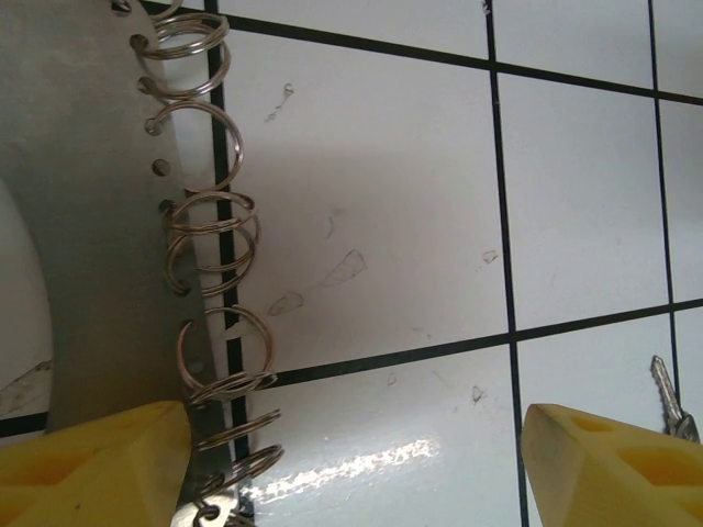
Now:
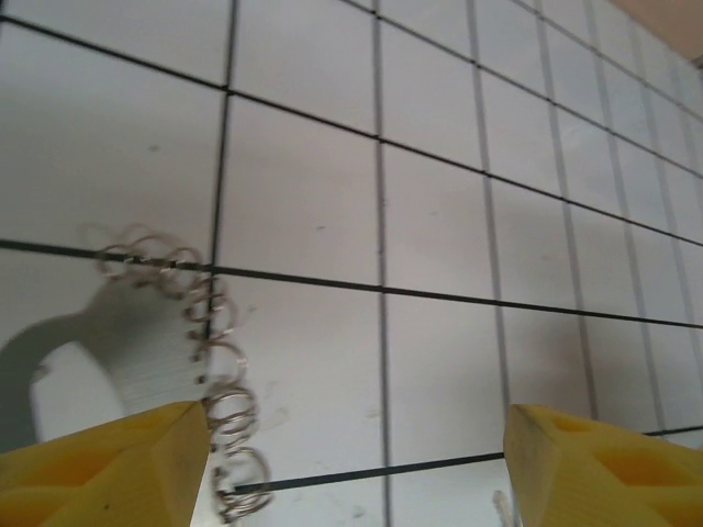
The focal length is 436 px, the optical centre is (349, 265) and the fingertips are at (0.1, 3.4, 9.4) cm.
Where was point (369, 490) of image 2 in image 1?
[491, 363]
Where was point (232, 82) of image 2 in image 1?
out of view
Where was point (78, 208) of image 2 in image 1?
out of view
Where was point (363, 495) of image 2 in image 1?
[483, 372]
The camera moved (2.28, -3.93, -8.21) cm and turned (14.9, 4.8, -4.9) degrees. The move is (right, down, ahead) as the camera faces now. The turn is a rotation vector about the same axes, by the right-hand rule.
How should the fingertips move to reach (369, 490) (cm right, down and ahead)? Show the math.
In image 1: (491, 363)
Lens distortion: small
Corrected for the turn = (491, 363) rotated by (-14.9, -4.8, 4.9) degrees = (449, 500)
Disparity in x = 449 − 369 = 80 px
Pixels from centre = 449 − 349 = 100 px
Depth = (focal length × move right − pixels from centre × move ahead) / disparity = (436 × 2.28 − 100 × (-8.21)) / 80 = (994.08 − (-821)) / 80 = 1815.08 / 80 = 22.7 cm
Right of the camera = (x − centre x) × depth / focal length = (369 − 349) × 22.7 / 436 = 1.0 cm
Down from the camera = (y − centre y) × depth / focal length = (490 − 265) × 22.7 / 436 = 11.7 cm
Offset = (right, down, depth) − fingertips = (1.0, 11.7, 22.7) − (0.1, 3.4, 9.4) = (0.9, 8.3, 13.3) cm
Between the fingers? no
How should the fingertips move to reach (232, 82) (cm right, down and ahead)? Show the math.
In image 1: out of view, so can't triangulate
Estimated depth ≈ 23.7 cm
Right of the camera = (x − centre x) × depth / focal length = (232 − 349) × 23.7 / 436 = -6.4 cm
Down from the camera = (y − centre y) × depth / focal length = (82 − 265) × 23.7 / 436 = -9.9 cm
Offset = (right, down, depth) − fingertips = (-6.4, -9.9, 23.7) − (0.1, 3.4, 9.4) = (-6.5, -13.3, 14.3) cm
Between the fingers? no
